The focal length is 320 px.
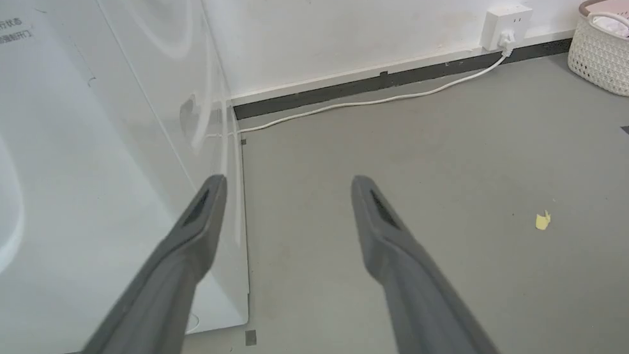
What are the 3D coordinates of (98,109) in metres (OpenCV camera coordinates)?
(-0.125, -0.039, 0.167)

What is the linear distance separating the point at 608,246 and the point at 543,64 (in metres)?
0.528

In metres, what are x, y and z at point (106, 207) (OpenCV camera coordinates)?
(-0.158, 0.024, 0.223)

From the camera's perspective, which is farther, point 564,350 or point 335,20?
point 335,20

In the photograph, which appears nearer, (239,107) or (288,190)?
(288,190)

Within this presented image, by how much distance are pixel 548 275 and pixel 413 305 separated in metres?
0.543

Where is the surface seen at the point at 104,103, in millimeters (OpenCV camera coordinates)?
(-121, -42, 166)

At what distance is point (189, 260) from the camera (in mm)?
75

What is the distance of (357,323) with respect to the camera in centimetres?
46.7

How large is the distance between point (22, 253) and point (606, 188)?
0.837 m

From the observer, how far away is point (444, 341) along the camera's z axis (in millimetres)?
65

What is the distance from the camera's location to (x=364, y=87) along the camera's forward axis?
0.808 m

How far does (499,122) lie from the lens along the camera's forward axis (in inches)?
28.15

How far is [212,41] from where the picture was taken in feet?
2.132

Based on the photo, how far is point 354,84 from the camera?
0.798 m

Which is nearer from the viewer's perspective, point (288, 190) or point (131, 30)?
point (131, 30)

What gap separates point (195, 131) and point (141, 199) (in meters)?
0.138

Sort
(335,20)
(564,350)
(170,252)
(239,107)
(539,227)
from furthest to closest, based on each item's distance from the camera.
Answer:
(239,107) → (335,20) → (539,227) → (564,350) → (170,252)

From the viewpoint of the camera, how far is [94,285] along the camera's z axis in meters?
0.297

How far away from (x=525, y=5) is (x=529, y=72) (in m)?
0.159

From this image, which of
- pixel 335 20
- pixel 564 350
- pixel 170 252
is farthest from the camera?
pixel 335 20

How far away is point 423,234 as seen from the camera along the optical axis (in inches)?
21.82

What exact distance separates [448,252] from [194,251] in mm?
525
